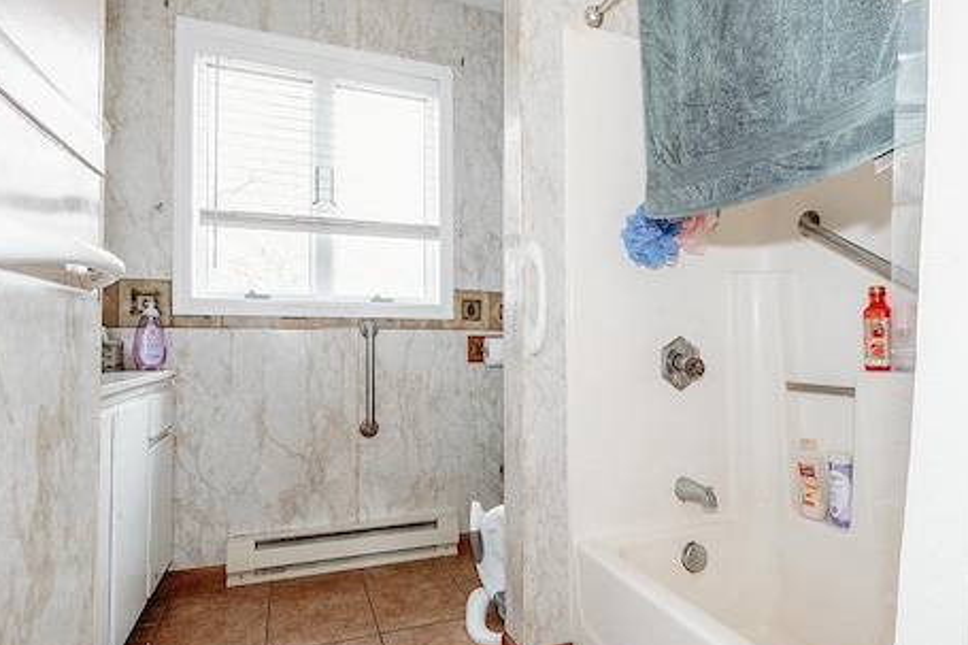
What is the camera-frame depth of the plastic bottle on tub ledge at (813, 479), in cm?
169.4
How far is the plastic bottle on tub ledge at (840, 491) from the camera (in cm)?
162.6
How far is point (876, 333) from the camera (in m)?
1.53
